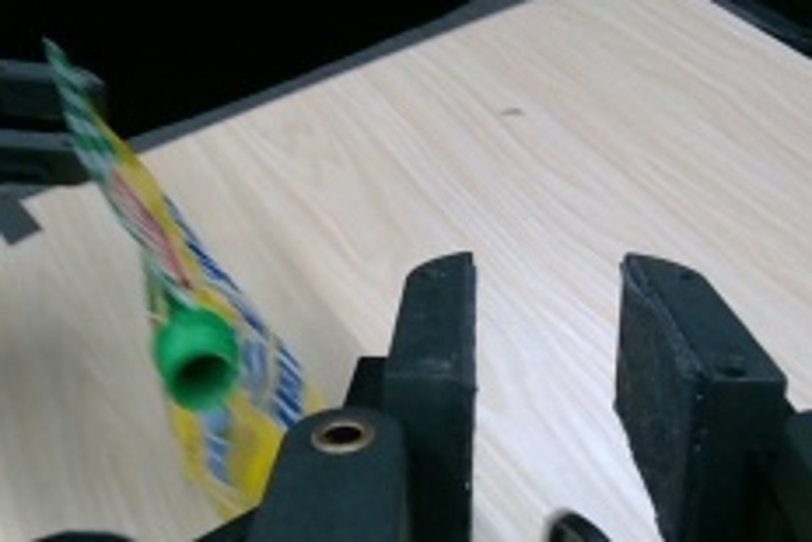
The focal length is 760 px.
gripper aperture needed for the green cap seen at column 197, row 354? Reply in plain English. I'd estimate 18mm.
What's the depth to the green cap seen at column 197, row 354? Reply in plain English. Depth: 180mm.
